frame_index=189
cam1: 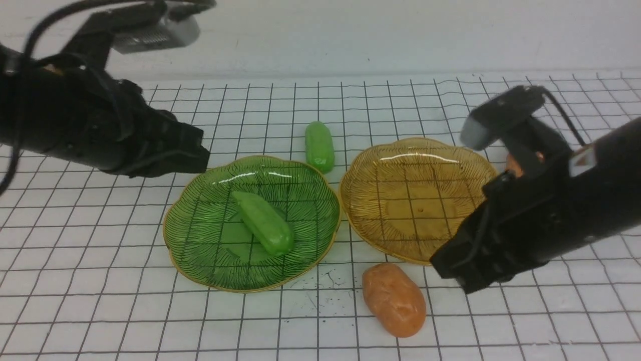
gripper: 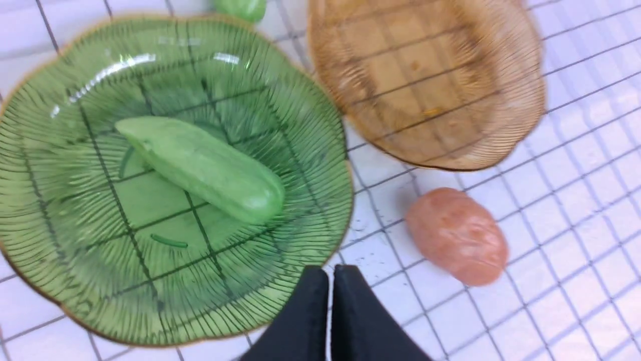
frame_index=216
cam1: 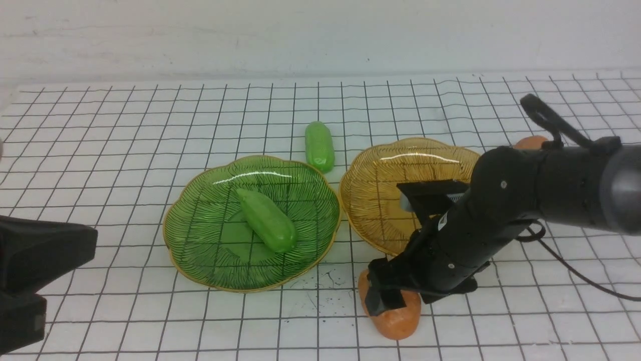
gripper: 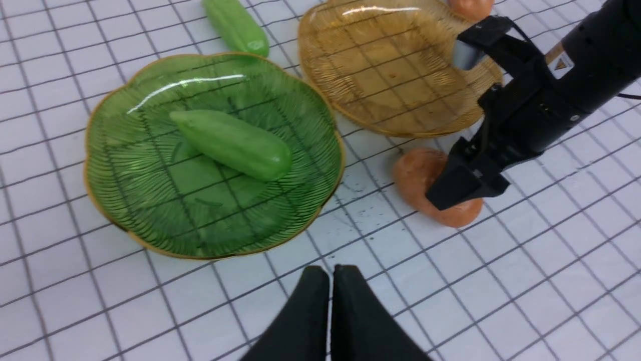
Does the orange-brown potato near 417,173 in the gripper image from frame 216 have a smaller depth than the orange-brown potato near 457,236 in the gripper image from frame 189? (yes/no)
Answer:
No
